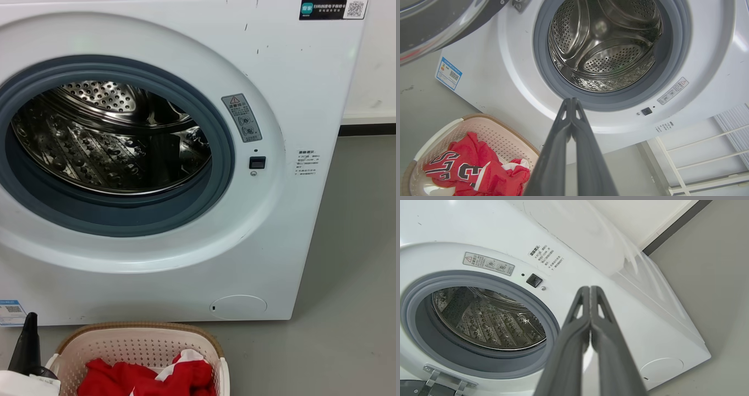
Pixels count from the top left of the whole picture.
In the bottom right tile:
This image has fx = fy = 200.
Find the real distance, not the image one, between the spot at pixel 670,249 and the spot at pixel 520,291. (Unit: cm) 73.7 cm
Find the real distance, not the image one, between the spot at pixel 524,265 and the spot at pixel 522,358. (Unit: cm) 34.9 cm
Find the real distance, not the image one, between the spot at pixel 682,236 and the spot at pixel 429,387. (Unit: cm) 102.0 cm
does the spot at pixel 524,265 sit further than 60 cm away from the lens no
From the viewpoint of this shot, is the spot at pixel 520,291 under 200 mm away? no
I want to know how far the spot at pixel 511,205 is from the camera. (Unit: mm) 279 mm
